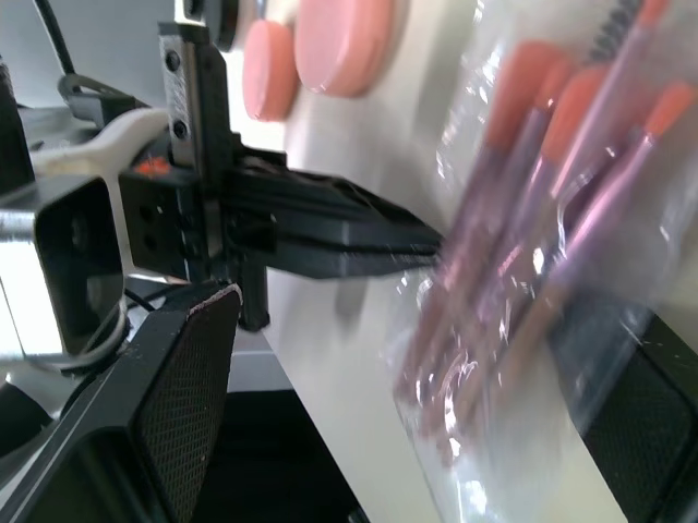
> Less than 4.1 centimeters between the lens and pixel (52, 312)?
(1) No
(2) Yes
1
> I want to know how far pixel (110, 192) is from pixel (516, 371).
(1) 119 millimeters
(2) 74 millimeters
1
